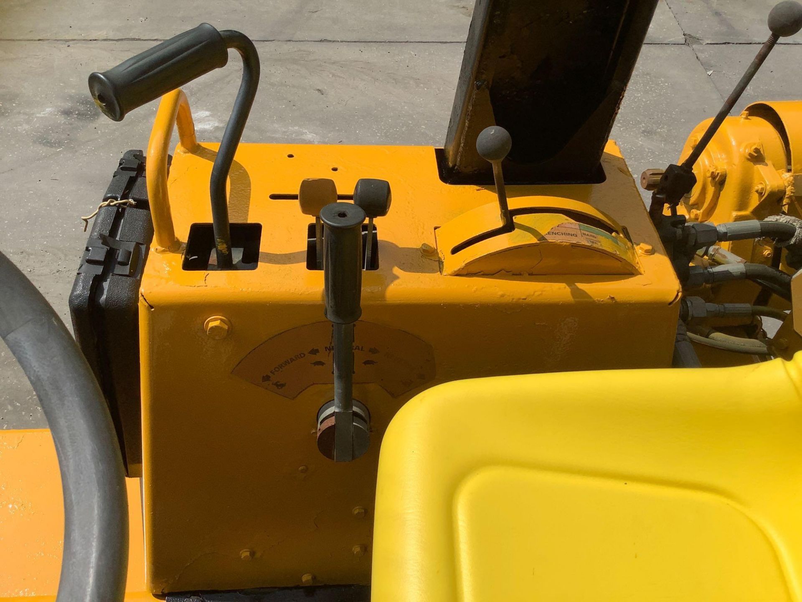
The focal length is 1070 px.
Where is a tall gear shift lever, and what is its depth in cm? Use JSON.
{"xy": [341, 316], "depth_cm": 90.6}
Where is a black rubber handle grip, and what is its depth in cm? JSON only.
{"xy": [158, 71], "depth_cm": 87.3}
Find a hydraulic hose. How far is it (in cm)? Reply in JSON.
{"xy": [725, 310], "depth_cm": 116.8}
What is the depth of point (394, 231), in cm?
104.9
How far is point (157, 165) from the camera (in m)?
0.964
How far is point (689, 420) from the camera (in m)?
0.887
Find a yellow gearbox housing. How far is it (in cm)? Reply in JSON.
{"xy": [404, 340], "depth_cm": 100.9}
